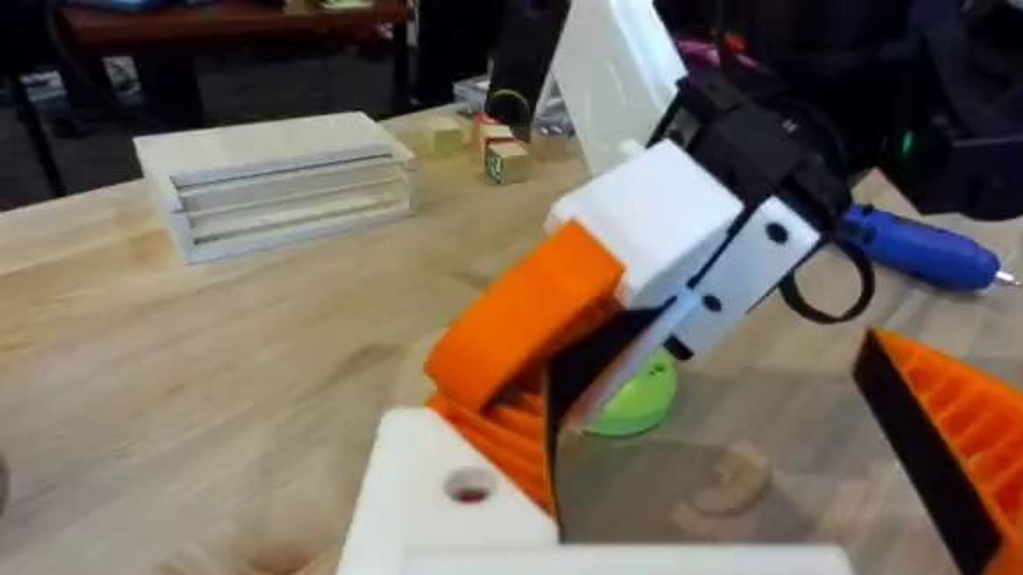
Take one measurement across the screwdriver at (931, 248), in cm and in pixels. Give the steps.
Physical span ≈ 4.5 cm
Opposite edges: (921, 278), (939, 229)
Apparent span = √((939 - 921)² + (278 - 229)²) = 52 px
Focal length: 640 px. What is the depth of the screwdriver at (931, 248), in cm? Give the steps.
Depth = focal length · physical span / apparent span = 640 · 4.5 / 52 = 55.4 cm
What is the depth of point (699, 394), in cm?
42.1
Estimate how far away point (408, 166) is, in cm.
52.3
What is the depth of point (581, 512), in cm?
33.7
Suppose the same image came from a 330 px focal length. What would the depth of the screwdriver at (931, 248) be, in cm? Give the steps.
Depth = focal length · physical span / apparent span = 330 · 4.5 / 52 = 28.6 cm
